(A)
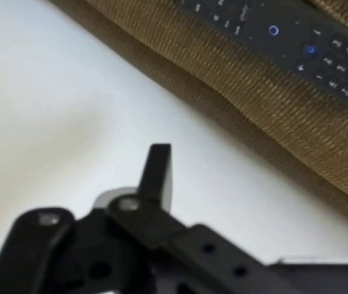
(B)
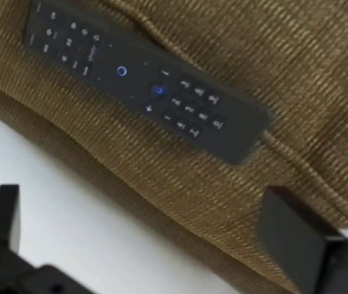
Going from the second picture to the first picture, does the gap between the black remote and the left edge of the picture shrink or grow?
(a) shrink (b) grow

b

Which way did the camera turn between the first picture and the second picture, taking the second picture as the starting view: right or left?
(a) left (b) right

a

